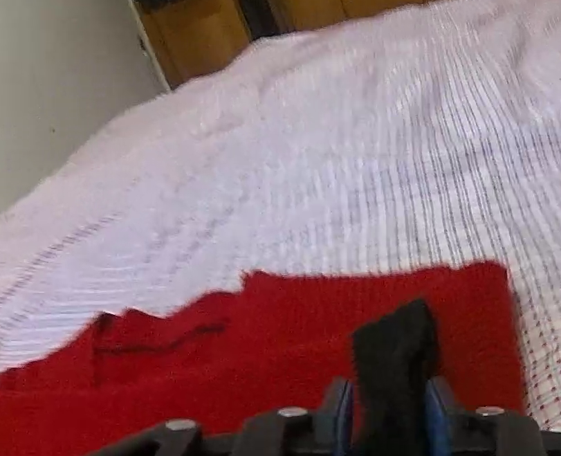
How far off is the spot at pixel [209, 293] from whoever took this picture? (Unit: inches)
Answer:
13.7 in
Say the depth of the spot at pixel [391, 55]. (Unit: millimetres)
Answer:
748 mm
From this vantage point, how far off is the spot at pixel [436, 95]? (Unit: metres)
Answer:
0.498 m
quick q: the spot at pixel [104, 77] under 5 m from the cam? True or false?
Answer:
True
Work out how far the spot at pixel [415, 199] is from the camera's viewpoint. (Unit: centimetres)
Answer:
34.2 cm
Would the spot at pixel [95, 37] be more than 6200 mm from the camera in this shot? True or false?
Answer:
False
